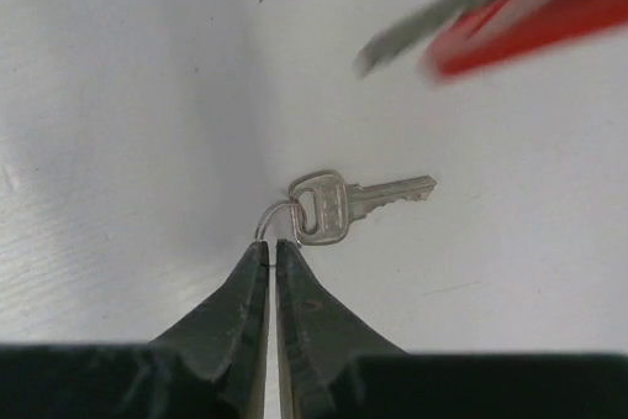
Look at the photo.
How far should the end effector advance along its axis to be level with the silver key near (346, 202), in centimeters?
3.2

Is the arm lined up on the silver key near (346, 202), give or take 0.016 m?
nope

